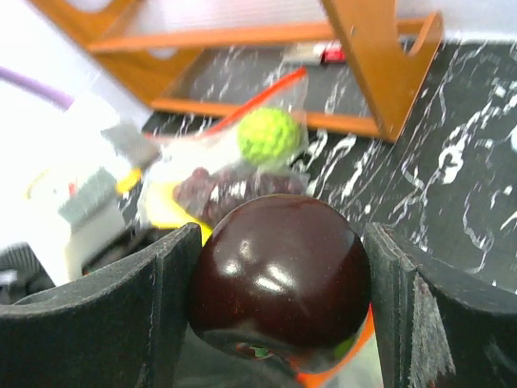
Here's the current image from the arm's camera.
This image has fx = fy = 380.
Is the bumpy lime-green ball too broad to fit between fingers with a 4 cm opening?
Yes.
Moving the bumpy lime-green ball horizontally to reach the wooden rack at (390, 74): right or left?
Right.
